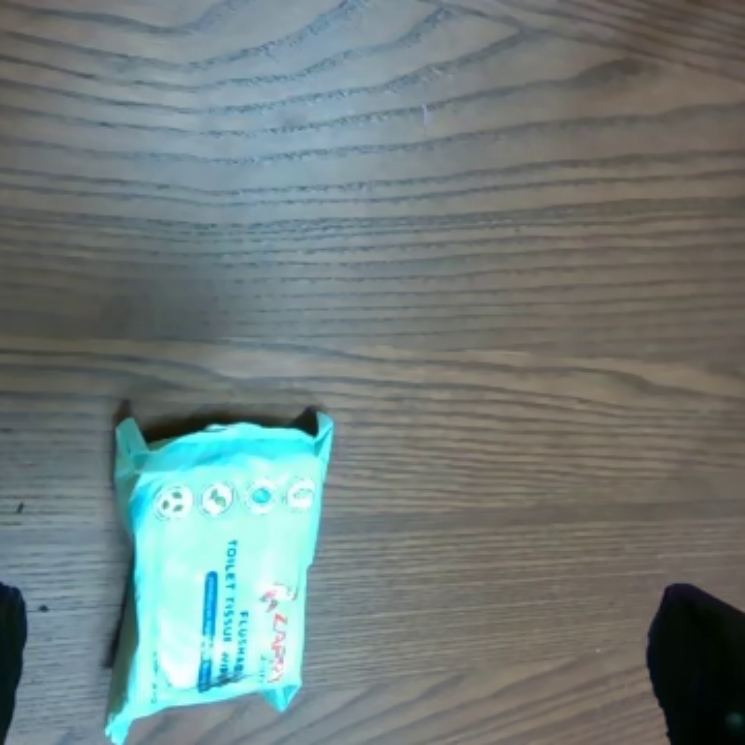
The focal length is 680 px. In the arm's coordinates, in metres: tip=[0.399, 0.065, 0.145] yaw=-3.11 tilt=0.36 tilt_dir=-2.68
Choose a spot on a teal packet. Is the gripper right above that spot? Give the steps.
Teal packet: pixel (218, 487)
Spot straight below the gripper: (184, 342)
Error right in the image ≈ 0.007 m
Error up in the image ≈ -0.047 m
Image right, in the arm's axes = (cos(yaw), sin(yaw)) = (cos(-3.11), sin(-3.11)) = (-1.000, -0.032)
Image up, in the arm's axes = (-sin(yaw), cos(yaw)) = (0.032, -1.000)
Move = error right × image right + error up × image up = 0.007 × (-1.000, -0.032) + (-0.047) × (0.032, -1.000) = (-0.009, 0.047) m
New position = tip + move = (0.399, 0.065) + (-0.009, 0.047) = (0.390, 0.112) m
Distance to move = √((-0.009)² + 0.047²) = 0.048 m
Lined up (within 0.02 m)? 0.048 ≥ 0.02, so no
